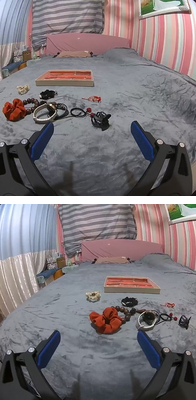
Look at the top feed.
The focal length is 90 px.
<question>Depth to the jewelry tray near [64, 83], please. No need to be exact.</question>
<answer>Roughly 46 cm.</answer>
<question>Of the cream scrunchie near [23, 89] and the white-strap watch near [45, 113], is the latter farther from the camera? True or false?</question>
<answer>false</answer>
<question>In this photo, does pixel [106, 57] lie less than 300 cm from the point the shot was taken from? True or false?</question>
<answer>true</answer>
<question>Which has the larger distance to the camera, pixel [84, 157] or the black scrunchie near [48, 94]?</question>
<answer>the black scrunchie near [48, 94]</answer>
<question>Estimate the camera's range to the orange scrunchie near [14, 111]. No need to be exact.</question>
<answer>I'd say 20 cm.</answer>
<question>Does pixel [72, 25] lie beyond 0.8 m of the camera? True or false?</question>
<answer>true</answer>
